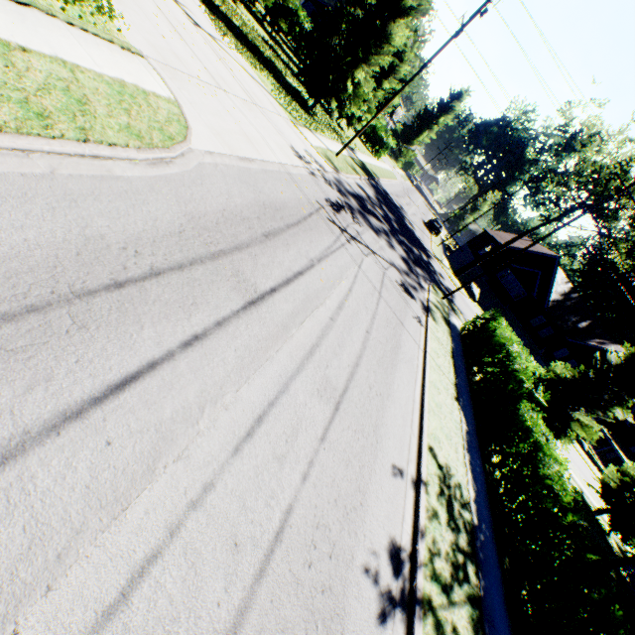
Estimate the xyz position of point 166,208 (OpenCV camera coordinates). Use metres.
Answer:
(-2.77, -1.99, 5.80)

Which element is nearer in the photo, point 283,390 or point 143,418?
point 143,418

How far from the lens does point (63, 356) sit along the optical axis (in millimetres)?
3342

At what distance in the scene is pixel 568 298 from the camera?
43.9 metres

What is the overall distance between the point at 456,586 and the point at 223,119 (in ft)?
43.3

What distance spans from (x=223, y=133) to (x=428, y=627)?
12.1 meters

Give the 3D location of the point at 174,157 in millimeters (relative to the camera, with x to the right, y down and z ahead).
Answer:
(-3073, -3434, 6805)

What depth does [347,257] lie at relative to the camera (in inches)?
468

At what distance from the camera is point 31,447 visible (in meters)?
2.79

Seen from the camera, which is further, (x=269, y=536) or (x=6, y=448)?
(x=269, y=536)

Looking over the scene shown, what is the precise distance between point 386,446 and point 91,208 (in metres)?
6.96

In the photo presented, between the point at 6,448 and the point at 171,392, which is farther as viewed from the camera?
the point at 171,392

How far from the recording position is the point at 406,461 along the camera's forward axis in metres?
7.31

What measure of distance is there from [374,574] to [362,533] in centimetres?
55

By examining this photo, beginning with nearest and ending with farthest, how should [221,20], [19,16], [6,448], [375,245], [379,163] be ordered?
[6,448], [19,16], [375,245], [221,20], [379,163]

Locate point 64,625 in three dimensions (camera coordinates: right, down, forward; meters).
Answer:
(-1.91, 2.33, 2.40)

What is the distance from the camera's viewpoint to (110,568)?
108 inches

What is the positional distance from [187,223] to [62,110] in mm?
2392

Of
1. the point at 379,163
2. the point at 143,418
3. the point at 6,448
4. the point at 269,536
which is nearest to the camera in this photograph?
the point at 6,448

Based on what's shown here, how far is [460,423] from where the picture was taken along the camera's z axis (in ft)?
36.5

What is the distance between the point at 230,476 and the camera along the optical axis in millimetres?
3990

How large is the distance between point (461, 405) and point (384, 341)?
4845mm

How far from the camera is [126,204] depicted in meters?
5.14
